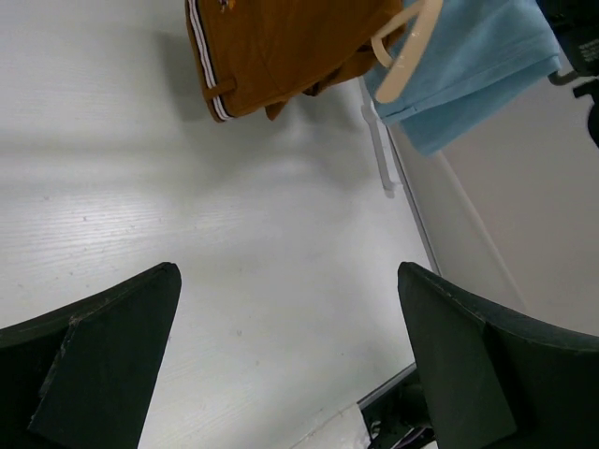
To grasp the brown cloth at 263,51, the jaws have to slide left.
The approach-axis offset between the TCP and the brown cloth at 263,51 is 312 millimetres.
